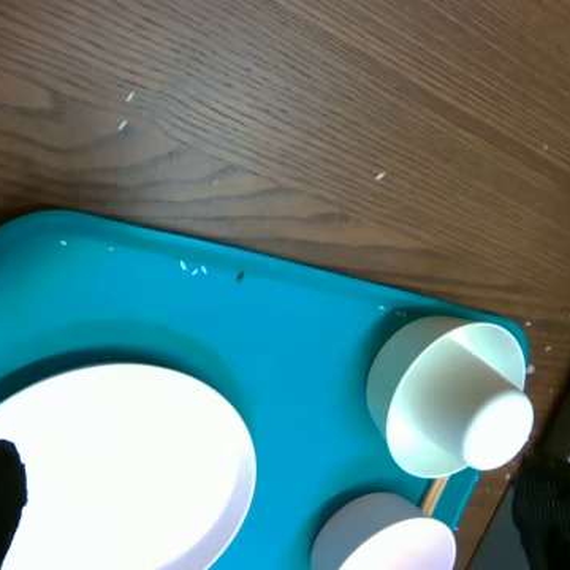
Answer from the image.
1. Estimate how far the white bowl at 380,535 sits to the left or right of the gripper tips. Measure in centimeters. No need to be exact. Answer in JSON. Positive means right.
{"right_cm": 8}
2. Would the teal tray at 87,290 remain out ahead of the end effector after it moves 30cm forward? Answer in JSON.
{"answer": false}
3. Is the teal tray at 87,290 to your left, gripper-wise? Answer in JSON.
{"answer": true}
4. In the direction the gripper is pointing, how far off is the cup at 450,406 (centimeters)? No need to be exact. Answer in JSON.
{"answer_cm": 18}
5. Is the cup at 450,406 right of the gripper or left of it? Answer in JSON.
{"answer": "right"}
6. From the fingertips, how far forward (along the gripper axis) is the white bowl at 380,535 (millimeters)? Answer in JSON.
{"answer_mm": 180}
